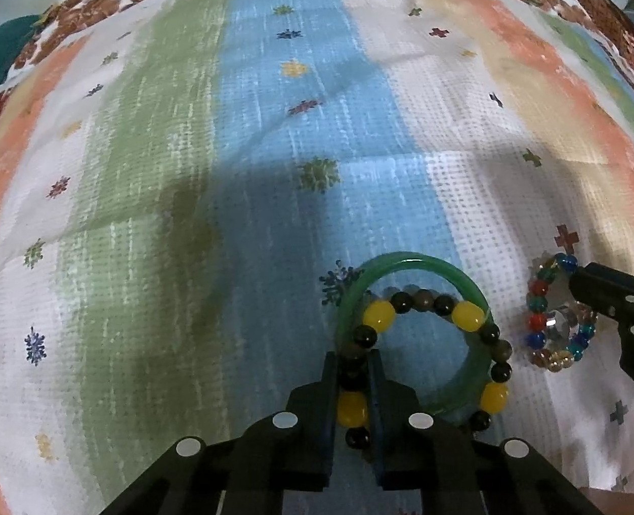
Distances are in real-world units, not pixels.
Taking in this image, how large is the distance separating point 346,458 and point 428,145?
6.61 inches

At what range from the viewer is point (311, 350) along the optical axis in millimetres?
127

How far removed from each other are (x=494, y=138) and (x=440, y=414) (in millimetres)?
169

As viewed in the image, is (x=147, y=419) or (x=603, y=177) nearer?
(x=147, y=419)

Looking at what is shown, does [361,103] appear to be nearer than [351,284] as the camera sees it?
No

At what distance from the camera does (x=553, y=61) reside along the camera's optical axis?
0.248 meters

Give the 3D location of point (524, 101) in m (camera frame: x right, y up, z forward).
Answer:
(0.166, 0.136, 0.192)

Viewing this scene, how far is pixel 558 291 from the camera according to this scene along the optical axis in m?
0.130

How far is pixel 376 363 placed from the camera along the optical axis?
103 millimetres

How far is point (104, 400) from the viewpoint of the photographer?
11.3 centimetres

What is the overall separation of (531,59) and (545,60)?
3.6 cm

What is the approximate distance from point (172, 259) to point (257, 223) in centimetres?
4.6

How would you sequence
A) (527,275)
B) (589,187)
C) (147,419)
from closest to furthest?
1. (147,419)
2. (527,275)
3. (589,187)

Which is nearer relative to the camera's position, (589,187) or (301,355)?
(301,355)

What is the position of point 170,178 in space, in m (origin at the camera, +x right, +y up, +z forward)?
(-0.085, 0.047, 0.162)

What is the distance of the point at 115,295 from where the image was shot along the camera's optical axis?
0.441 ft

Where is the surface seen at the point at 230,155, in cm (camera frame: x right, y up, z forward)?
(-5.0, 5.9, 16.6)

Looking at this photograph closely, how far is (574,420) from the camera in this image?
104 mm

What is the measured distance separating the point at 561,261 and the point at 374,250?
0.355ft

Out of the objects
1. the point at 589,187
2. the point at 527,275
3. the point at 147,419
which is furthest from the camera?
the point at 589,187

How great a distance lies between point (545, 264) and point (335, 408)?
5.34 inches

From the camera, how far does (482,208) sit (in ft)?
0.491

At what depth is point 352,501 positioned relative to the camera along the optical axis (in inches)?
3.93
